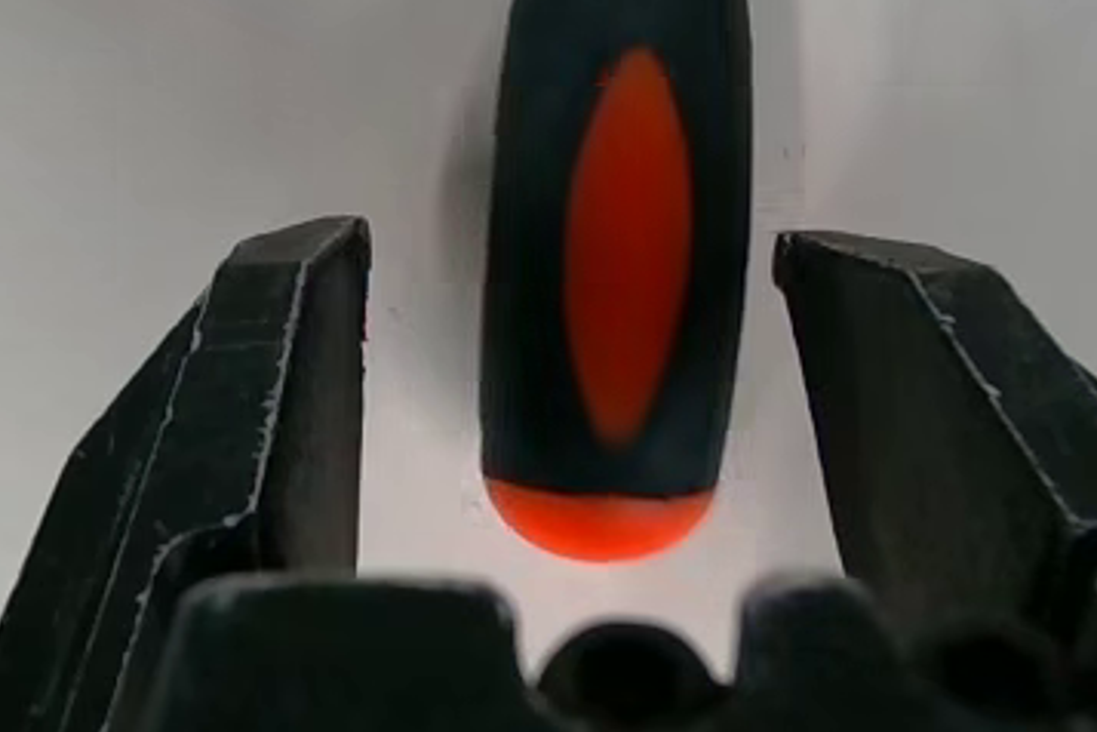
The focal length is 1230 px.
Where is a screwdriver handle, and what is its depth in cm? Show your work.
Location: (606, 219)
Endpoints: (509, 52), (748, 67)
Apparent size = √((748 - 509)² + (67 - 52)²) = 239 px
True size ≈ 2.2 cm
Distance = focal length · true size / apparent size = 1230 · 2.2 / 239 = 11.3 cm
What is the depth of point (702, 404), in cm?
11.0
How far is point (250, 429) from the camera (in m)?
0.069
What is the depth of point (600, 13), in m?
0.108
